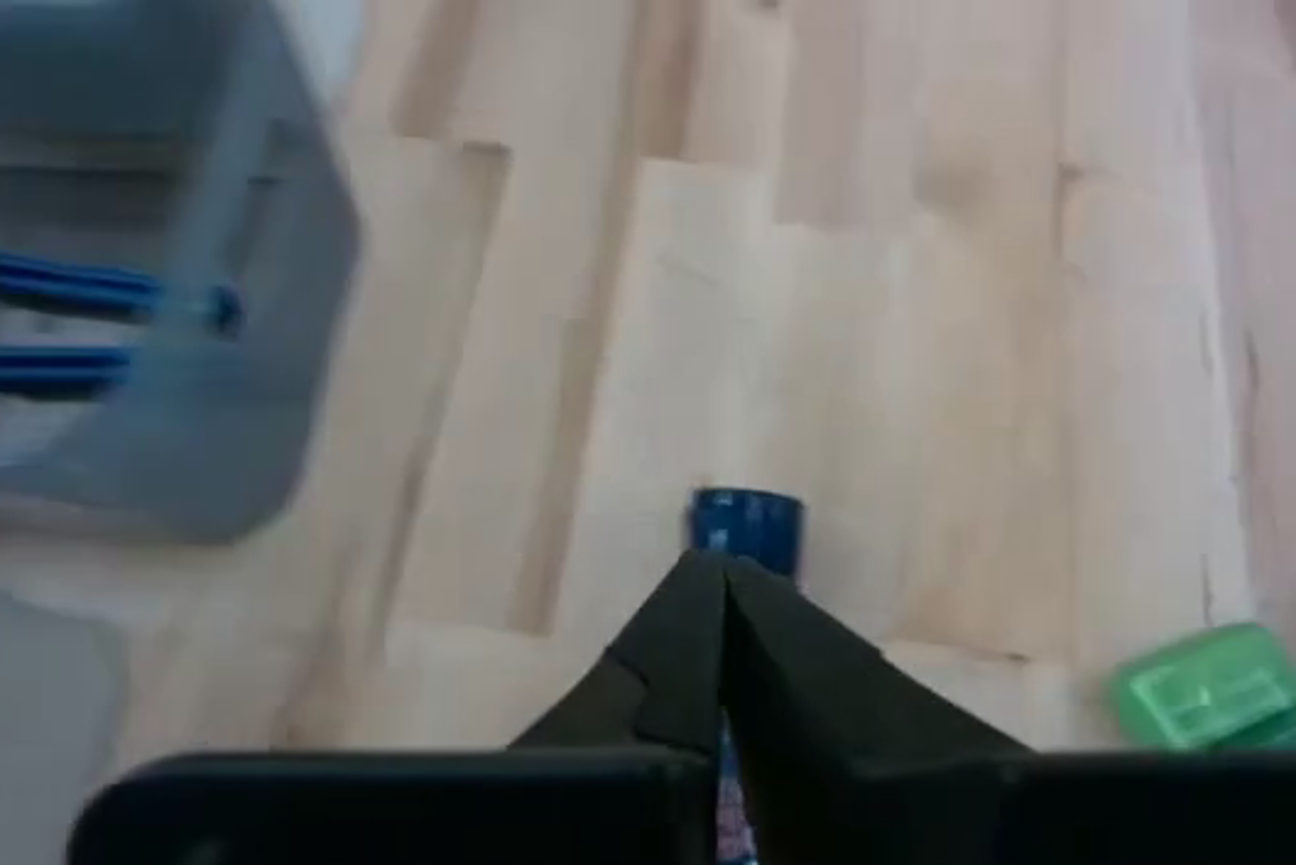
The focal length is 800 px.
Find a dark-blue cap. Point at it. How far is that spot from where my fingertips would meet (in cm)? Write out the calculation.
Where the fingertips would meet: pixel (719, 587), depth ≈ 11.0 cm
Dark-blue cap: pixel (745, 523), depth ≈ 19.6 cm
Ahead = object depth − fingertip depth = 19.6 − 11.0 = 8.6 cm
Right of the fingertips ≈ 1.4 cm
Down from the fingertips ≈ -0.1 cm
Straight-line distance = √(ahead² + right² + down²) = √(8.6² + 1.4² + (-0.1)²) = 8.7 cm
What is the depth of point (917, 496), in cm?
21.4
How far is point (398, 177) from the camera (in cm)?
25.9
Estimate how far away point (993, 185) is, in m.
0.25
